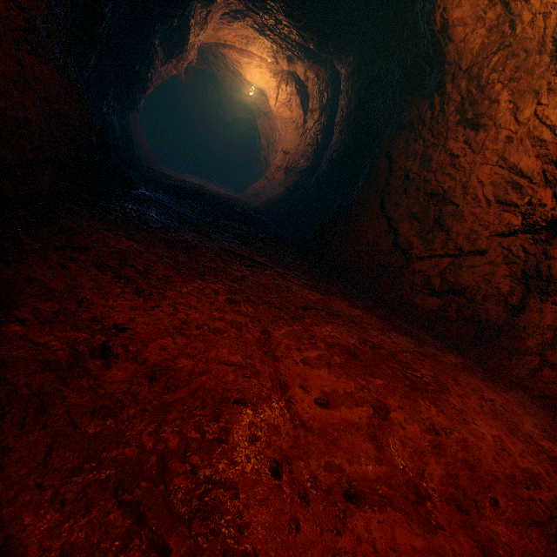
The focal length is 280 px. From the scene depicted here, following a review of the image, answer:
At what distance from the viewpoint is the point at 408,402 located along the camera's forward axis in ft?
5.66

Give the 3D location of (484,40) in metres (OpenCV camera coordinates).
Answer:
(2.71, -3.14, 3.67)

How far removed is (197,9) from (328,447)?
31.7 ft

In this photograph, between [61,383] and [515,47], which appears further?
[515,47]

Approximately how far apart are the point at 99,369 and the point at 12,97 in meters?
2.41

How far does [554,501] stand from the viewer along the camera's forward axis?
54.6 inches

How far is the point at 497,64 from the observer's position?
362cm

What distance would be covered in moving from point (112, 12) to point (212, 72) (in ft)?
31.2

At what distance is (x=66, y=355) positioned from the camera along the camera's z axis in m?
1.14

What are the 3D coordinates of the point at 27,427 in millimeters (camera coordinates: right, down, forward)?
(-772, 459, 856)

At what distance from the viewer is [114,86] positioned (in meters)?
5.49

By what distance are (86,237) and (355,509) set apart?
2.40 metres

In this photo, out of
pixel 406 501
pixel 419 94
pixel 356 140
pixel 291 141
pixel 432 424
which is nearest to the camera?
pixel 406 501

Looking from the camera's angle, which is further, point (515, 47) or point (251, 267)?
point (515, 47)

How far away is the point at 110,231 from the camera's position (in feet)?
7.94

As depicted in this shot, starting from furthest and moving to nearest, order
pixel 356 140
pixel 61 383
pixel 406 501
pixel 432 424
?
1. pixel 356 140
2. pixel 432 424
3. pixel 406 501
4. pixel 61 383

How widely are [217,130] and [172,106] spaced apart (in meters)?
2.36

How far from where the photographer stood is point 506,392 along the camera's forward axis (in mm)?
2414

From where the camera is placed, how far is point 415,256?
14.1 feet

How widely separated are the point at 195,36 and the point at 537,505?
1035cm

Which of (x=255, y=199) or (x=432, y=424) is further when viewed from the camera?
(x=255, y=199)

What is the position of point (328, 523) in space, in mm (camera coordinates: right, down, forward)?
(173, 848, 964)

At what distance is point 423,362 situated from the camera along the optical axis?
2357 millimetres
